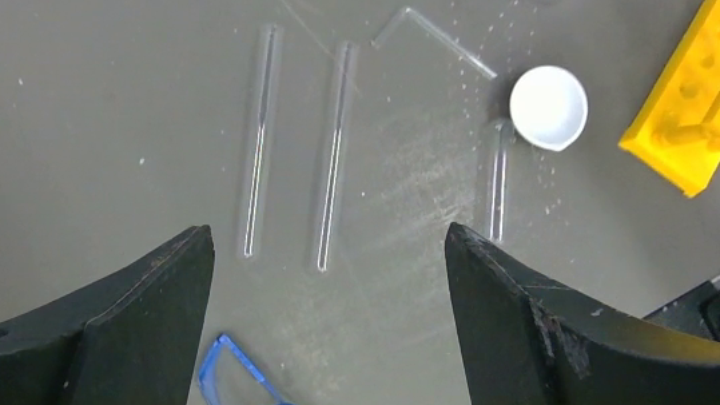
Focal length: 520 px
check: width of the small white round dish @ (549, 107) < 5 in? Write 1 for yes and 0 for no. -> 1
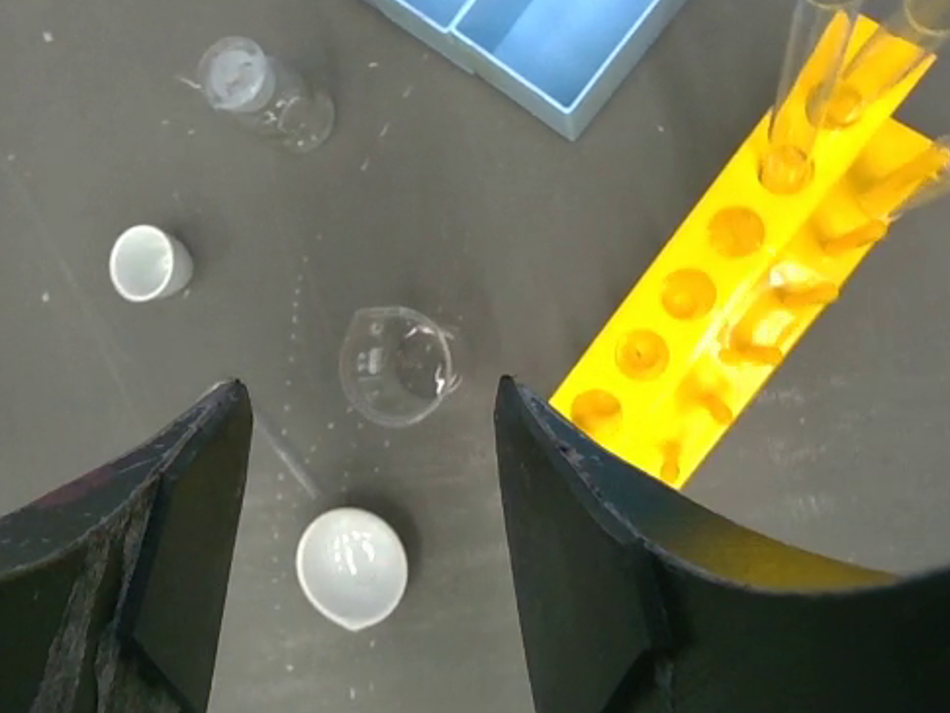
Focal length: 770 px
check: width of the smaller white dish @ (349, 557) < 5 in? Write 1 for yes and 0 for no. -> 1
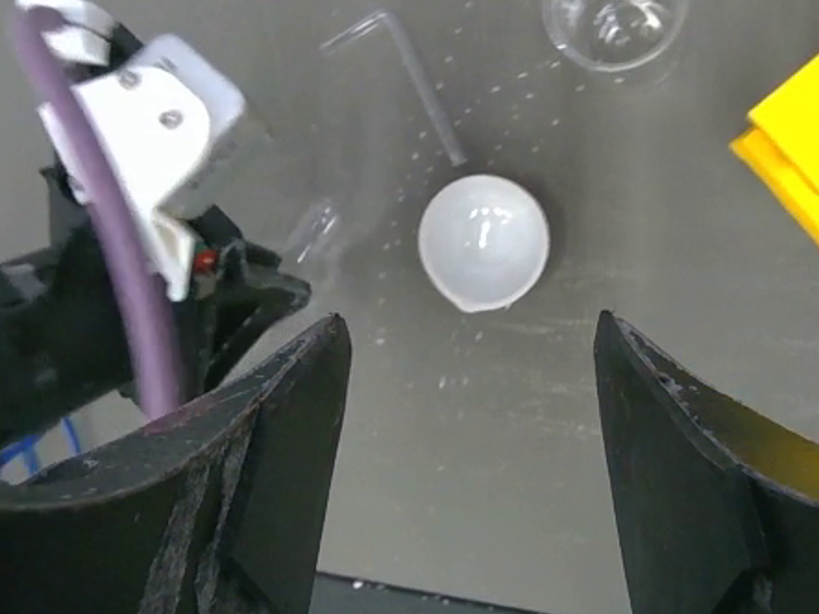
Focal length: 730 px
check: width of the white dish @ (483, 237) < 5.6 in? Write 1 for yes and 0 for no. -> 1
